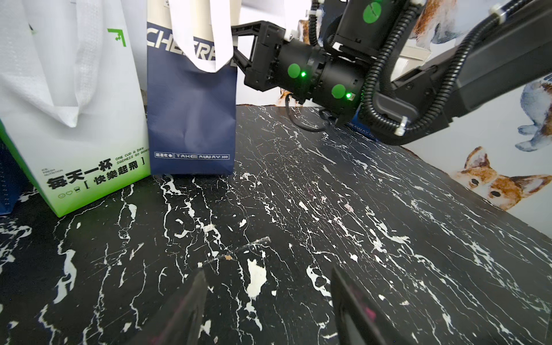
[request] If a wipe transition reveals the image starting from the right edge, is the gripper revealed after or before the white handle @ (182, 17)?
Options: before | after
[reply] before
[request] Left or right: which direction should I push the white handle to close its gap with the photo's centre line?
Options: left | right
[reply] right
